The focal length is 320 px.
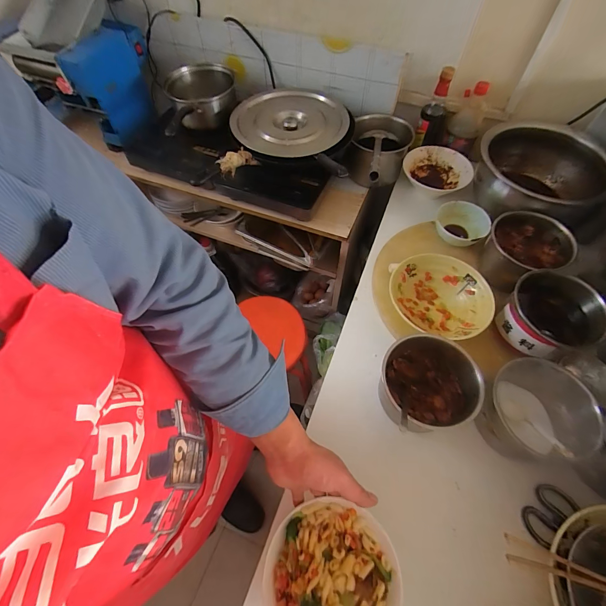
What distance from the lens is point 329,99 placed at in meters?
0.82

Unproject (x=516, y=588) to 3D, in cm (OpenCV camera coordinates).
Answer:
(28.3, 37.9, 42.4)

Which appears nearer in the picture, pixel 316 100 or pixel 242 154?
pixel 242 154

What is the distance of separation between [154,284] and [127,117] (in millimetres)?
866

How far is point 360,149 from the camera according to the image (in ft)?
2.55

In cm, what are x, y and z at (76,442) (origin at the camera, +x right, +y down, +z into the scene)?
(-13.3, 8.2, 18.7)

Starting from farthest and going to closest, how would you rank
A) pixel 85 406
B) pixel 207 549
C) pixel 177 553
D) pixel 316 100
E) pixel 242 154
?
pixel 207 549
pixel 316 100
pixel 242 154
pixel 177 553
pixel 85 406

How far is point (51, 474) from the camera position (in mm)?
175

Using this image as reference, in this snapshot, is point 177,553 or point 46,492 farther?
point 177,553

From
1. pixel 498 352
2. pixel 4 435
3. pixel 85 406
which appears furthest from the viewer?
pixel 498 352

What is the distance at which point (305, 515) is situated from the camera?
443 mm

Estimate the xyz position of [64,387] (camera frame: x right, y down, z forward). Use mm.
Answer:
(-140, 50, 188)

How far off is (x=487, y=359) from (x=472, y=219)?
32.2cm

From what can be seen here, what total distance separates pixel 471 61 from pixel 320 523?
3.645ft

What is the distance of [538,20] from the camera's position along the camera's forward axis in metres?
0.74

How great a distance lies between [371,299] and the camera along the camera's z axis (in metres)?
0.68

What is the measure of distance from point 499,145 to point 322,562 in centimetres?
92.3

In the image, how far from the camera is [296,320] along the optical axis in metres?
1.00

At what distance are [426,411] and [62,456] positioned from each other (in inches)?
19.03

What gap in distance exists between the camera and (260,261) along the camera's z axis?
4.078 ft

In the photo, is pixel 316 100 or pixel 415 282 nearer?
pixel 415 282

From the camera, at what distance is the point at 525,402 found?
22.24 inches

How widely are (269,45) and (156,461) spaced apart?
0.93m
